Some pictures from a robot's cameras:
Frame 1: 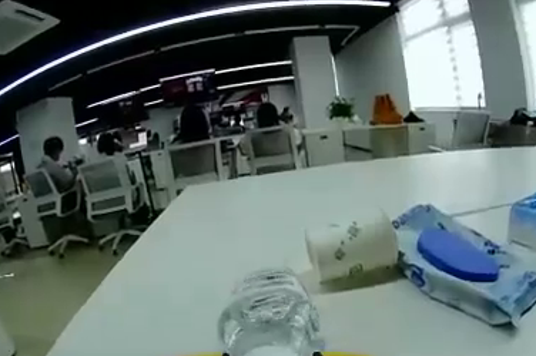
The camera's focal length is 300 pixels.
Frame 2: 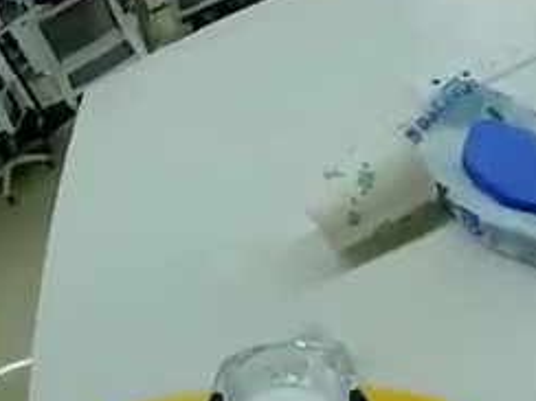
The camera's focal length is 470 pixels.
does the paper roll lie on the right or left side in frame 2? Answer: Right
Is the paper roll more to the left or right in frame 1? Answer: Right
